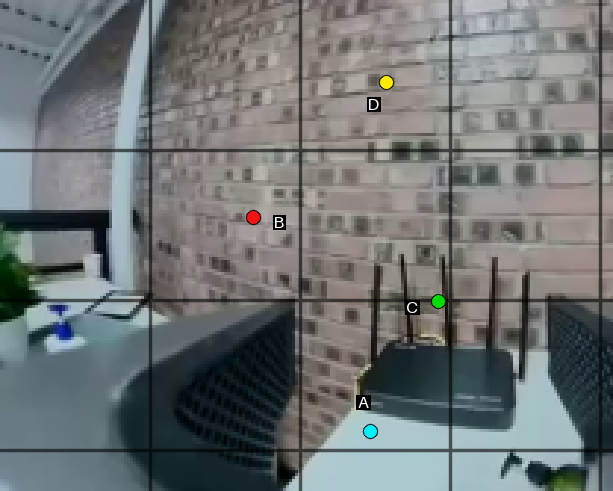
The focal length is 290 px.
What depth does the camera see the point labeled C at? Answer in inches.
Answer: Approximately 24.8 in.
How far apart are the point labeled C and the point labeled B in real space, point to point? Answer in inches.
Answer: Approximately 23.2 in.
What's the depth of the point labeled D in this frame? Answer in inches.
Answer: Approximately 24.4 in.
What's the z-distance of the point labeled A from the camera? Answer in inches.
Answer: Approximately 17.2 in.
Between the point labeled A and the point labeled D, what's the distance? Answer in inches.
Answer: Approximately 27.6 in.
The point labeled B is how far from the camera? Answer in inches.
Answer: Approximately 37.4 in.
